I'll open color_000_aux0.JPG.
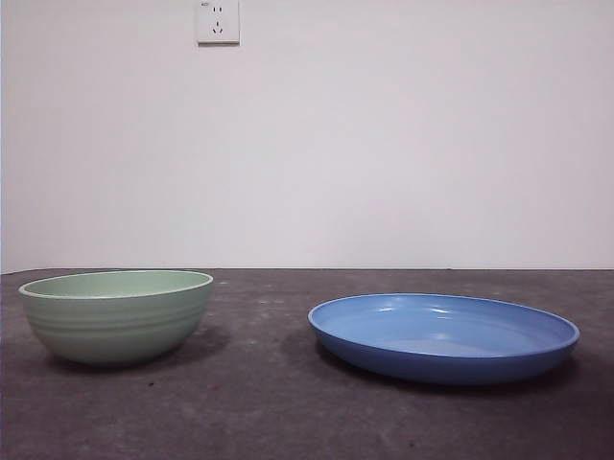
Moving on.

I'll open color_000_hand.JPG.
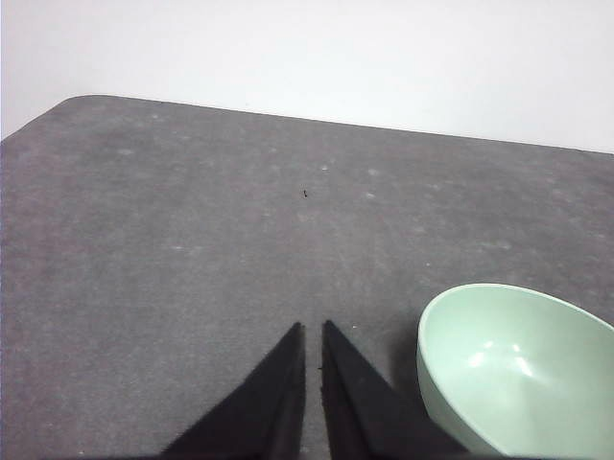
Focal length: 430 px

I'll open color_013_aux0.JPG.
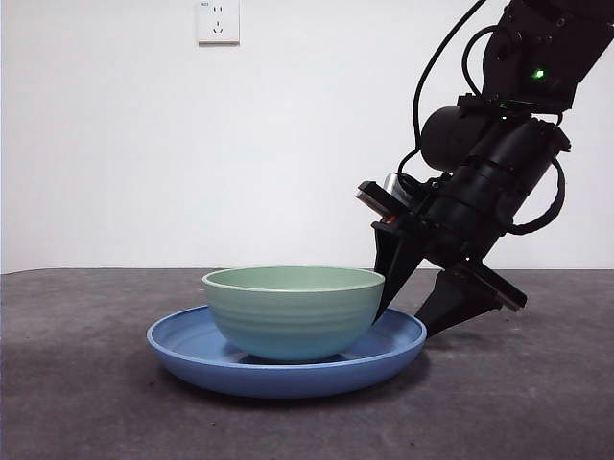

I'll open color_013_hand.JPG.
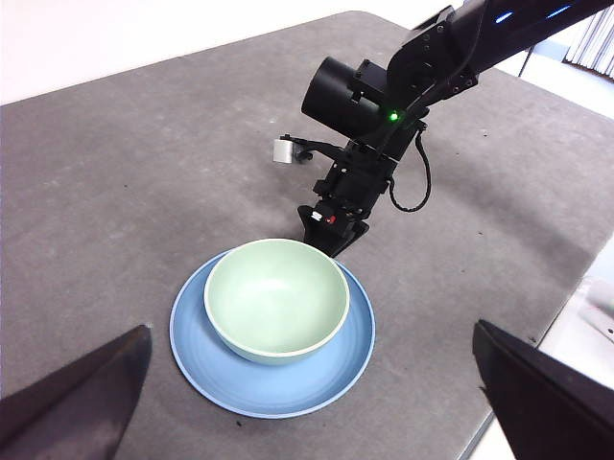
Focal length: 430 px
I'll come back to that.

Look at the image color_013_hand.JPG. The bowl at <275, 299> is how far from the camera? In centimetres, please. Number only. 47.1
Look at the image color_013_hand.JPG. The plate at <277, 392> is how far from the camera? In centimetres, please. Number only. 40.4
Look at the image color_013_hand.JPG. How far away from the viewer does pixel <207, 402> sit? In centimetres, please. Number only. 39.3
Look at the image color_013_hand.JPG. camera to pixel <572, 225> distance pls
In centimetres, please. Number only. 61.8
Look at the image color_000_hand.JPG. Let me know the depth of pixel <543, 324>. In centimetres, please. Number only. 28.5
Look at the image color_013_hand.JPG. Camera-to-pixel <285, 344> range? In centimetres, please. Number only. 43.7
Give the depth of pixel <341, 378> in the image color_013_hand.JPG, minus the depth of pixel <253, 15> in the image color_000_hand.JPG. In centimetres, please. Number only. -21.4
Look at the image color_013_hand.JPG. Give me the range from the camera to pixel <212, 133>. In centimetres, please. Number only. 68.5
